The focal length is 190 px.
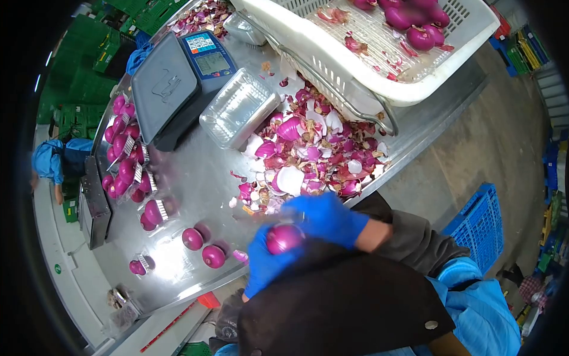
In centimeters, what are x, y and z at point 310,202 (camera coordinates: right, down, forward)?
(4.0, 3.7, 28.4)

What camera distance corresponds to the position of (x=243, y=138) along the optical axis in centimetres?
43.7

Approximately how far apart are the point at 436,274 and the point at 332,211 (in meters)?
0.207

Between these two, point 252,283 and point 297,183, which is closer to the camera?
point 252,283

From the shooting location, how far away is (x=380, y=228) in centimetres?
27.4

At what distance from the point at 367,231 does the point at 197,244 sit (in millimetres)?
497

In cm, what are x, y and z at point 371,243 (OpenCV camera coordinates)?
(14.3, 11.0, 27.0)

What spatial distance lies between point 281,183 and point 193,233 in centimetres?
33.4

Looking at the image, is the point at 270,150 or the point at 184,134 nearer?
the point at 270,150

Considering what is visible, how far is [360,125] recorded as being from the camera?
395 millimetres

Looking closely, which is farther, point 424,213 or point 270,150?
point 424,213

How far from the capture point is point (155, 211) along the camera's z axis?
0.525 m

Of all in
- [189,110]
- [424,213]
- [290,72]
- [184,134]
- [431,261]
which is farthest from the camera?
[424,213]

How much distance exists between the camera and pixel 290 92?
1.491ft

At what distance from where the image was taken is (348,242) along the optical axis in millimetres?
281

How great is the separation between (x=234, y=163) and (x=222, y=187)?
3.19 inches

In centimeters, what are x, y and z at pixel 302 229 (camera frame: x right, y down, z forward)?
(3.1, 9.3, 32.3)

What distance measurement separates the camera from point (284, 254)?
28.5cm

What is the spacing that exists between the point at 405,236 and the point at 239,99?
475mm

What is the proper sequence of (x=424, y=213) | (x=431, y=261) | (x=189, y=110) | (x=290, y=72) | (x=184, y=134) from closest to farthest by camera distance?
(x=431, y=261)
(x=290, y=72)
(x=189, y=110)
(x=184, y=134)
(x=424, y=213)

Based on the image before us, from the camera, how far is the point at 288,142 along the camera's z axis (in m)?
0.412

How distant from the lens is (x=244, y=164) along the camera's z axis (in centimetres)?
49.2

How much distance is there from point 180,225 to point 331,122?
59.4 cm
